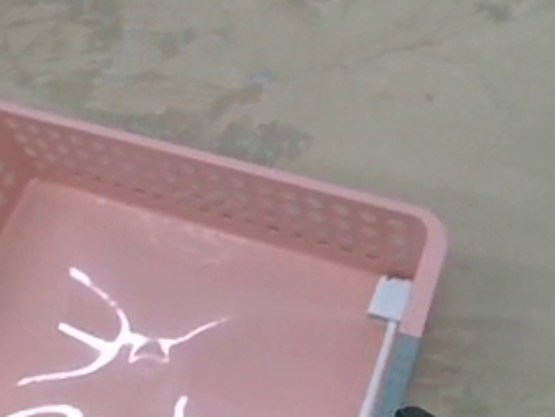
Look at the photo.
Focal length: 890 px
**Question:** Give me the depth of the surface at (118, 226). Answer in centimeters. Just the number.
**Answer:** 55.6

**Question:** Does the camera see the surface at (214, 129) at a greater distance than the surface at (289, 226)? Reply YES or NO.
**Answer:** YES.

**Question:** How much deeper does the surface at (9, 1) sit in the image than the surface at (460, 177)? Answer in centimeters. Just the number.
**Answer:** 12.7

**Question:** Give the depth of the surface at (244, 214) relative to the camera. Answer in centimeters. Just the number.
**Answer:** 51.6

